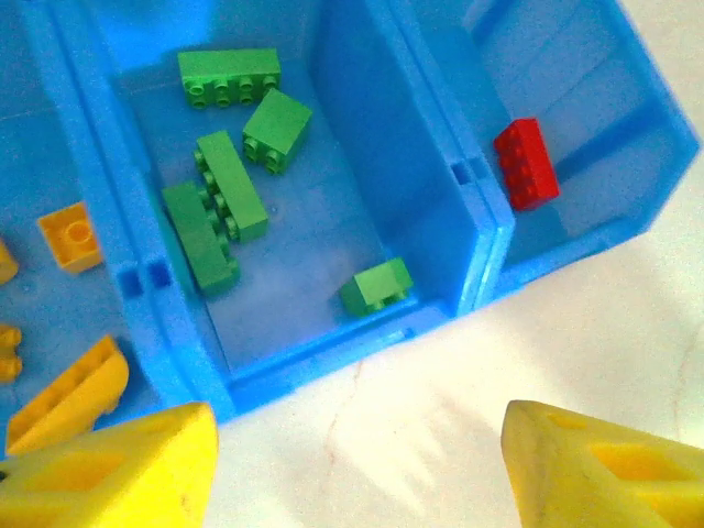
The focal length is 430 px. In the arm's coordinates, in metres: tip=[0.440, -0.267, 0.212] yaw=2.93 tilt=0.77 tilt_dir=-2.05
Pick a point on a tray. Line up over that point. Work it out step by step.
Tray: pixel (330, 358)
Where the gripper would land: (284, 404)
Error right in the picture ≈ 0.018 m
Error up in the picture ≈ 0.024 m
Picture right, in the arm's axes = (cos(yaw), sin(yaw)) = (cos(2.93), sin(2.93)) = (-0.978, 0.210)
Picture up, in the arm's axes = (-sin(yaw), cos(yaw)) = (-0.210, -0.978)
Move = error right * picture right + error up * picture up = 0.018 * (-0.978, 0.210) + 0.024 * (-0.210, -0.978) = (-0.023, -0.020) m
Goal = tip + move = (0.440, -0.267) + (-0.023, -0.020) = (0.417, -0.287) m
Distance to move = sqrt((-0.023)^2 + (-0.020)^2) = 0.030 m
Lined up to begin with (within 0.02 m)? 0.030 >= 0.02, so no
